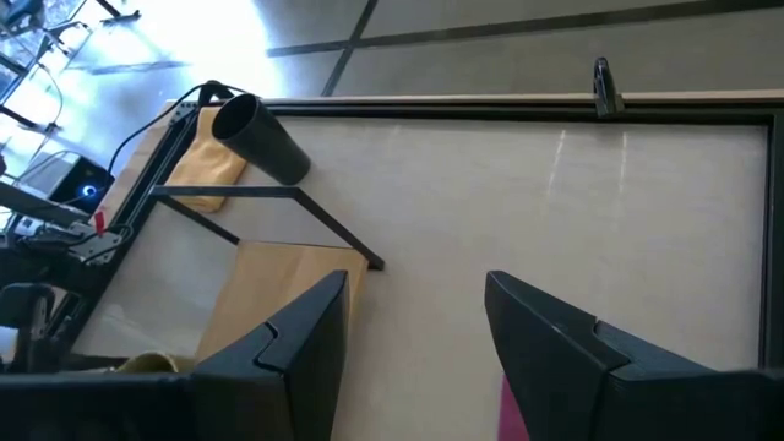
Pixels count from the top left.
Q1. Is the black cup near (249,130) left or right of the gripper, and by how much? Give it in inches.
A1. Left: 7.3 inches.

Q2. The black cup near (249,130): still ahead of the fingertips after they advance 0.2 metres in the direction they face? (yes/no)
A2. Yes.

